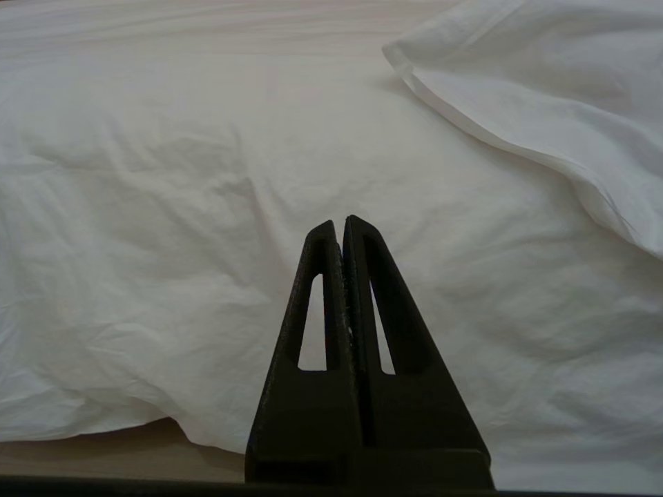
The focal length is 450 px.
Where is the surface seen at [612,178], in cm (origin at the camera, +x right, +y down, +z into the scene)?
(24.6, -6.2, 41.1)

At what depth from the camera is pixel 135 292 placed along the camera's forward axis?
1.481 ft

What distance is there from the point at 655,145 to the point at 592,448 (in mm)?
319

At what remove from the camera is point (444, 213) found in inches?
16.50

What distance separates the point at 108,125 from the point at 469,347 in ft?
1.37

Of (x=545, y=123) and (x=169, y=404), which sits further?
(x=169, y=404)

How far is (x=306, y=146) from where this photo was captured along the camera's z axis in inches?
16.90

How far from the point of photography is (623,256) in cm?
41.7

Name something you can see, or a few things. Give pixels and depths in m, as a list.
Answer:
- draped duvet (100, 206): 0.440 m

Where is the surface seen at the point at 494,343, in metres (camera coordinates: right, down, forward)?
(0.157, 0.092, 0.446)

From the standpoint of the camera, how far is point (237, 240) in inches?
17.21

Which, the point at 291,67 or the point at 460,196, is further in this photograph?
the point at 291,67

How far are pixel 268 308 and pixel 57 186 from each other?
0.25 m

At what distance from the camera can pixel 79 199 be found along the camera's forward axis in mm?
439

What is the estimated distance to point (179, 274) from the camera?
1.477 feet

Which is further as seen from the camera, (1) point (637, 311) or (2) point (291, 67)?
(2) point (291, 67)

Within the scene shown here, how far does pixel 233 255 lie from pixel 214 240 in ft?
0.08

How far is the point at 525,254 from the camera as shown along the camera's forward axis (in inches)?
16.59
